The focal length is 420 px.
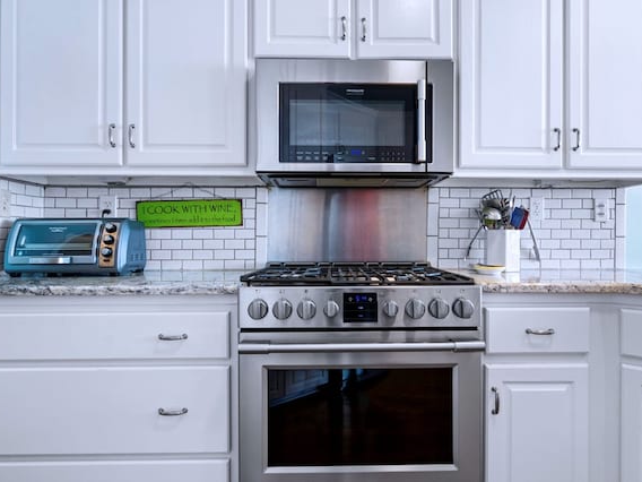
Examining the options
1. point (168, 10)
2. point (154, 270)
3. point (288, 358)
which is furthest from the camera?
point (154, 270)

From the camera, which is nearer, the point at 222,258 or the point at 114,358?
the point at 114,358

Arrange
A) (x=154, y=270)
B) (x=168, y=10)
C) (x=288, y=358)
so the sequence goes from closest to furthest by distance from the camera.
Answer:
(x=288, y=358)
(x=168, y=10)
(x=154, y=270)

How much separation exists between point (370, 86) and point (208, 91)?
0.67m

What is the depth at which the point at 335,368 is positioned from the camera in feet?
4.63

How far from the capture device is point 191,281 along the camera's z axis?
1.56 meters

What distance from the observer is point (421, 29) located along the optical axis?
1.72 m

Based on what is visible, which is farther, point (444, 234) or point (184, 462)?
point (444, 234)

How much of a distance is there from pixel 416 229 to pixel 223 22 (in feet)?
4.15

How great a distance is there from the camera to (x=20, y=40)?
174cm

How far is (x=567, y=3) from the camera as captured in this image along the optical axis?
1.72 metres

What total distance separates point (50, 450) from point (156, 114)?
4.21 ft

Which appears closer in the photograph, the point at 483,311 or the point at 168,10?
the point at 483,311

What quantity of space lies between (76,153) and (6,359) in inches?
32.5

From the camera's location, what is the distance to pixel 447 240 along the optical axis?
207cm

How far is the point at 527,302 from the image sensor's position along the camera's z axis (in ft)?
4.80

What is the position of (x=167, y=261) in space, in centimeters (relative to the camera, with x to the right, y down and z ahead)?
(-75, 10, 207)

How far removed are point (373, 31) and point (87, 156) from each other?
1.29m

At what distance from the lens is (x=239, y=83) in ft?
5.70

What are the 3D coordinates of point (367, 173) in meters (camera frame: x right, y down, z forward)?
(0.19, -0.27, 1.66)

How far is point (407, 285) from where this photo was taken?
1.43m

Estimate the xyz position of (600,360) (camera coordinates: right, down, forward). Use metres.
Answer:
(0.99, 0.42, 1.45)

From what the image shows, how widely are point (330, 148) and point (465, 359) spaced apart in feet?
3.01
